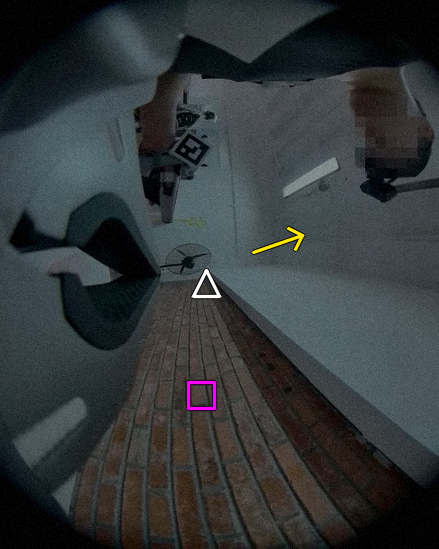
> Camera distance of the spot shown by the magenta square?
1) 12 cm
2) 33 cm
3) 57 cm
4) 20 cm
2
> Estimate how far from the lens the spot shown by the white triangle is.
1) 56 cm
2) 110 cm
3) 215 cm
3
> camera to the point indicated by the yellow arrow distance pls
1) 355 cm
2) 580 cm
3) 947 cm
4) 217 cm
4
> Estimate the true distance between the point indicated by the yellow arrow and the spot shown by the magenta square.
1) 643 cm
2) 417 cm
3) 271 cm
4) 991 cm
3
